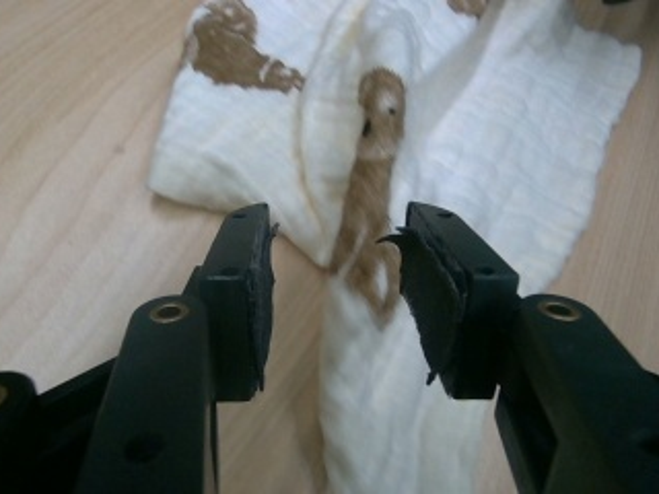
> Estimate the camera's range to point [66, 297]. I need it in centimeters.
In camera coordinates, point [66, 297] has a depth of 13.7 cm.
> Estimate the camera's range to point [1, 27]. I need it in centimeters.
In camera coordinates, point [1, 27] has a depth of 17.5 cm.
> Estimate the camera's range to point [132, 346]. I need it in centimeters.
In camera coordinates, point [132, 346] has a depth of 6.5 cm.
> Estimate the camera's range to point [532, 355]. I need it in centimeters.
In camera coordinates, point [532, 355] has a depth of 6.8 cm.
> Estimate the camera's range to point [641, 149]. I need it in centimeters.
In camera coordinates, point [641, 149] has a depth of 23.1 cm.
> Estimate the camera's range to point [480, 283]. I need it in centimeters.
In camera coordinates, point [480, 283] has a depth of 7.6 cm.
